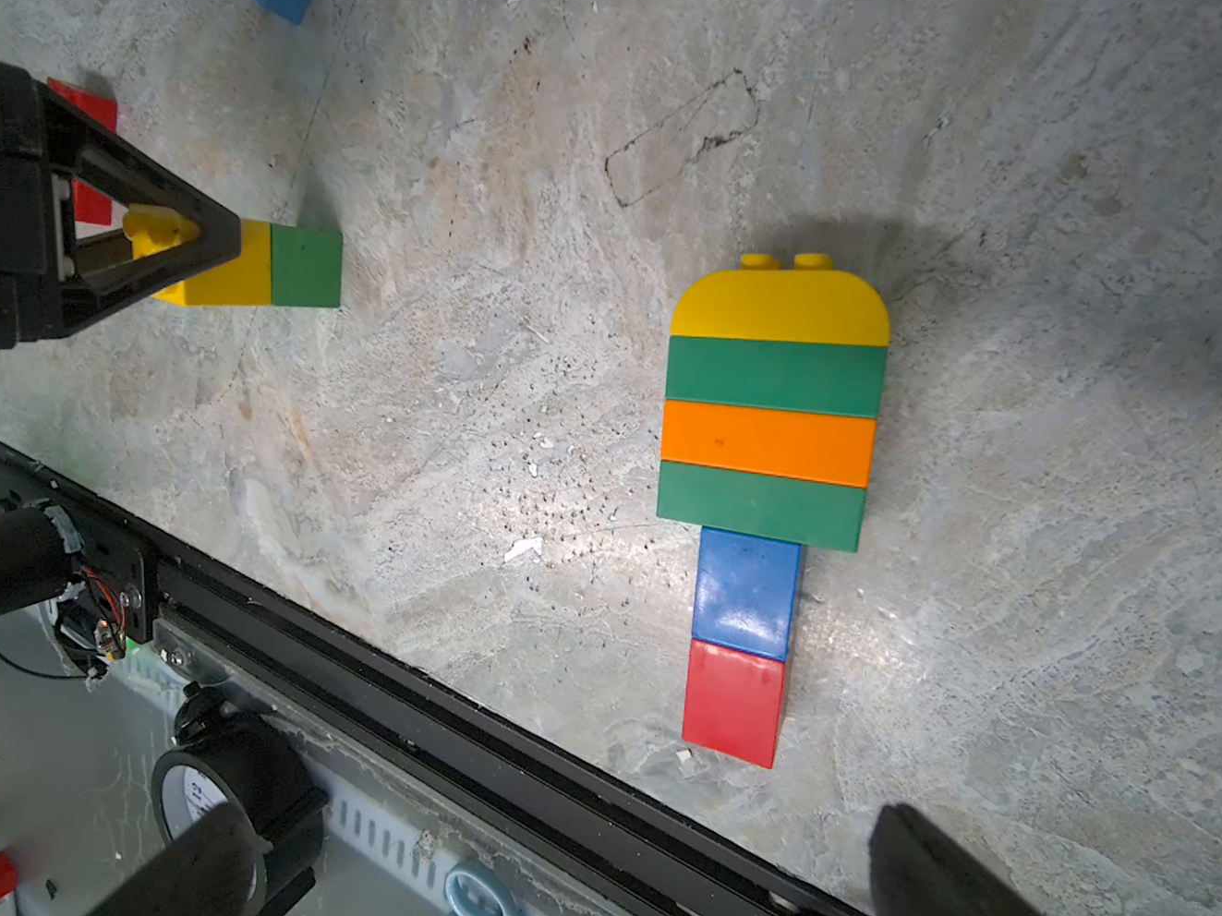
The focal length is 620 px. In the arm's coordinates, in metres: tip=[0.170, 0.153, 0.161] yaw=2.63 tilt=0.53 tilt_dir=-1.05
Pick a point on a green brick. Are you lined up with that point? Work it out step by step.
Green brick: at (780, 509)
Where the gripper would land: (730, 581)
Error right in the picture ≈ 0.014 m
Error up in the picture ≈ 0.025 m
Picture right, in the arm's axes = (cos(yaw), sin(yaw)) = (cos(2.63), sin(2.63)) = (-0.872, 0.490)
Picture up, in the arm's axes = (-sin(yaw), cos(yaw)) = (-0.490, -0.872)
Move = error right × picture right + error up × picture up = 0.014 × (-0.872, 0.490) + 0.025 × (-0.490, -0.872) = (-0.024, -0.015) m
New position = tip + move = (0.170, 0.153) + (-0.024, -0.015) = (0.146, 0.138) m
Length of the move = √((-0.024)² + (-0.015)²) = 0.028 m
Lined up (within 0.02 m)? 0.028 ≥ 0.02, so no
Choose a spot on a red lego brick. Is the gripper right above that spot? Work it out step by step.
Red lego brick: at (736, 682)
Where the gripper would land: (730, 581)
Error right in the picture ≈ 0.004 m
Error up in the picture ≈ -0.033 m
Picture right, in the arm's axes = (cos(yaw), sin(yaw)) = (cos(2.63), sin(2.63)) = (-0.872, 0.490)
Picture up, in the arm's axes = (-sin(yaw), cos(yaw)) = (-0.490, -0.872)
Move = error right × picture right + error up × picture up = 0.004 × (-0.872, 0.490) + (-0.033) × (-0.490, -0.872) = (0.013, 0.031) m
New position = tip + move = (0.170, 0.153) + (0.013, 0.031) = (0.183, 0.184) m
Length of the move = √(0.013² + 0.031²) = 0.034 m
Lined up (within 0.02 m)? 0.034 ≥ 0.02, so no
